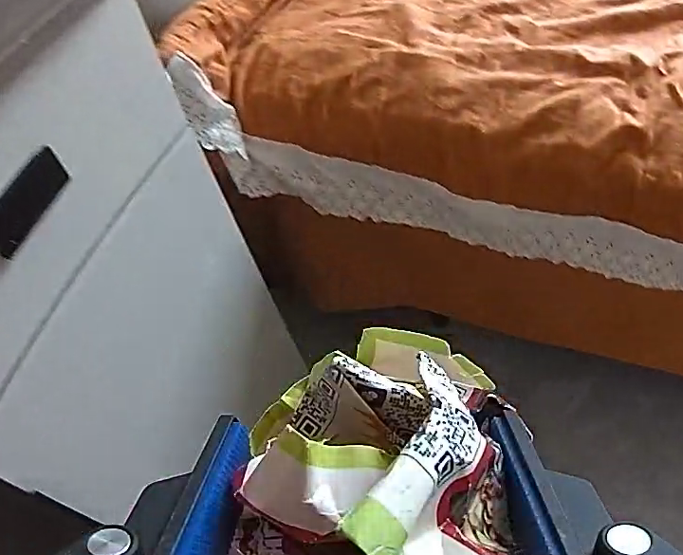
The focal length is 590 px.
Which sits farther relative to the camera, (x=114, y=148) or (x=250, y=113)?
(x=250, y=113)

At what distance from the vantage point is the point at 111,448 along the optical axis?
1.569 feet

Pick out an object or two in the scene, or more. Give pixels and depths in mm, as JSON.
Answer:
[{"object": "crumpled wrapper", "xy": [380, 502], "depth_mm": 80}]

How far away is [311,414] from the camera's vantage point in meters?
0.109

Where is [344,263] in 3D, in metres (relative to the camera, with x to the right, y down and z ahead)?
(0.005, -0.020, 0.830)

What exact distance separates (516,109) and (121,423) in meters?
0.504

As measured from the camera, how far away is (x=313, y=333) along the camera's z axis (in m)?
1.076

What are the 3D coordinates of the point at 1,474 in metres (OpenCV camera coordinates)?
(-0.253, 0.143, 0.361)

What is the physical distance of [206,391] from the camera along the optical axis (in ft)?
1.998

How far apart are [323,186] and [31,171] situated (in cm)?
40.5

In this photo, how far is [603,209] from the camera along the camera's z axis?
1.873 ft

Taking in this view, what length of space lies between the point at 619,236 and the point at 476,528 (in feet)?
1.901

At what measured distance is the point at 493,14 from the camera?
0.693m

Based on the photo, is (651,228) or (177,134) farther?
(651,228)

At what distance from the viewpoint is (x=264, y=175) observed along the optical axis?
71.7 centimetres

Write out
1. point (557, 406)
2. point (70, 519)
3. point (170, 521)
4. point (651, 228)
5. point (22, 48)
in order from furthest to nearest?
1. point (557, 406)
2. point (651, 228)
3. point (70, 519)
4. point (22, 48)
5. point (170, 521)

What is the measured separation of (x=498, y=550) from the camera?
84 millimetres

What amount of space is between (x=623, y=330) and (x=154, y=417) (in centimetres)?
60.0
